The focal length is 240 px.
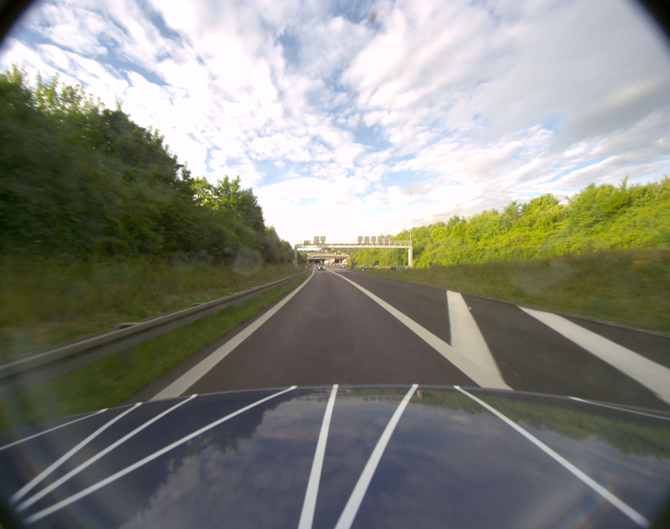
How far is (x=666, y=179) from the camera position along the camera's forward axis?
34.3 m

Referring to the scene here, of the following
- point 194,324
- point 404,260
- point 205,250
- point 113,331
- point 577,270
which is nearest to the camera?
point 194,324

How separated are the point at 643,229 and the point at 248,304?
46700 mm

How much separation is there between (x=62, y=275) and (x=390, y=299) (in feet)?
34.7

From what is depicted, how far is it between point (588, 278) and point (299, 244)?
182 ft

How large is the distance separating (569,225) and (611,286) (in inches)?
1733

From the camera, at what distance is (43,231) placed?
688 centimetres

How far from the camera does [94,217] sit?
8393 mm

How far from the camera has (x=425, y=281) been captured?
1702cm

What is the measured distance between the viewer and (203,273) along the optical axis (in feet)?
42.4

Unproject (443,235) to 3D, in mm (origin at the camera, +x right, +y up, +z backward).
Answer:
(32531, 9554, -71583)

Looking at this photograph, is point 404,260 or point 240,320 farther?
point 404,260

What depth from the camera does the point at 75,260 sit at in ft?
24.6

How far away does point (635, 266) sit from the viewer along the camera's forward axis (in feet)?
24.9

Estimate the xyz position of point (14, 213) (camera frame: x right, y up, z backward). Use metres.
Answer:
(-8.46, 1.41, -6.19)

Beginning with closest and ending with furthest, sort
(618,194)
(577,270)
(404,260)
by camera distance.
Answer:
(577,270)
(618,194)
(404,260)

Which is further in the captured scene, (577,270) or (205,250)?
(205,250)

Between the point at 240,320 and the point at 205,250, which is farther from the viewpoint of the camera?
the point at 205,250

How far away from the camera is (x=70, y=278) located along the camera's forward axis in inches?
249

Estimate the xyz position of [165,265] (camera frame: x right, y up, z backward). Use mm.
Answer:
(-7358, 83, -10111)

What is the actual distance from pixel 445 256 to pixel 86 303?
187 feet

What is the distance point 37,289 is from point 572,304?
14.1m

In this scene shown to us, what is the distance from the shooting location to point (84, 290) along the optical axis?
6.18 m
